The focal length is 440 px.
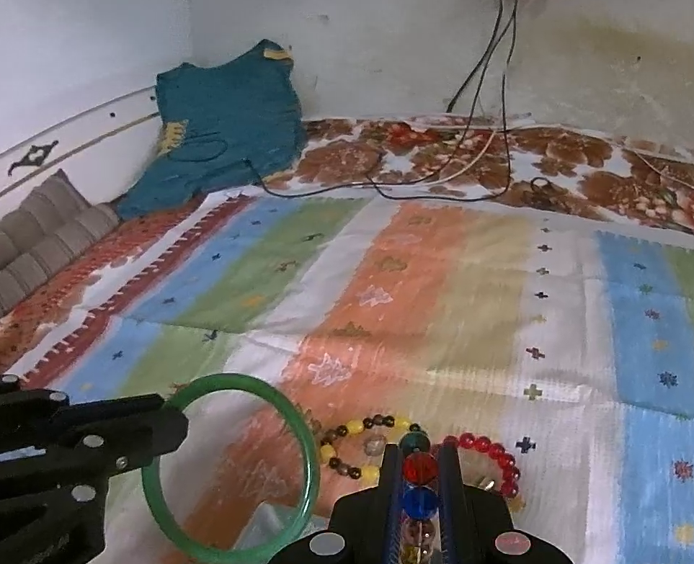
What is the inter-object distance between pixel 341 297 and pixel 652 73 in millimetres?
841

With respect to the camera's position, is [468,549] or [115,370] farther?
[115,370]

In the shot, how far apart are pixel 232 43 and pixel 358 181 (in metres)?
0.706

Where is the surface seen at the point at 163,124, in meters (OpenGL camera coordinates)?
(-0.513, 0.444, -1.100)

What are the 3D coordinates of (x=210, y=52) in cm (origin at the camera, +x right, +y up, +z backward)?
(-44.4, 71.4, -119.6)

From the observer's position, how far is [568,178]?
0.768 meters

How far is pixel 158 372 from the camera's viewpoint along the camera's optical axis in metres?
0.445

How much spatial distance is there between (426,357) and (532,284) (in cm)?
18.6

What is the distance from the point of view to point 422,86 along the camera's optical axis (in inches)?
39.60

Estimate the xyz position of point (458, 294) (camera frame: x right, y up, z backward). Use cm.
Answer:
(12.8, -1.3, -50.2)

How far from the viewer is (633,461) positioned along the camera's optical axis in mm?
275

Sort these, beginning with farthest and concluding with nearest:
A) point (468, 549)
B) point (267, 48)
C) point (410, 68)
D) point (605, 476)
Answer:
point (267, 48) → point (410, 68) → point (605, 476) → point (468, 549)

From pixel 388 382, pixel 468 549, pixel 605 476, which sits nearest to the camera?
pixel 468 549

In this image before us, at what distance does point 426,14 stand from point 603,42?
404 mm

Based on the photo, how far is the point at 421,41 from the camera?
0.949m

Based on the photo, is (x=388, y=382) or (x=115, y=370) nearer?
(x=388, y=382)

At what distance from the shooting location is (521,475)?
0.957 ft

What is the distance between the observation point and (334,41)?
103.9cm

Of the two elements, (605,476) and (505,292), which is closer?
(605,476)

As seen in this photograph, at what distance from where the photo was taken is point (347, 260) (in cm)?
59.2

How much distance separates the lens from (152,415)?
0.150m

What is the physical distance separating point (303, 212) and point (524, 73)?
59.8 cm

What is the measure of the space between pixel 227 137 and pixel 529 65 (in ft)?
2.279
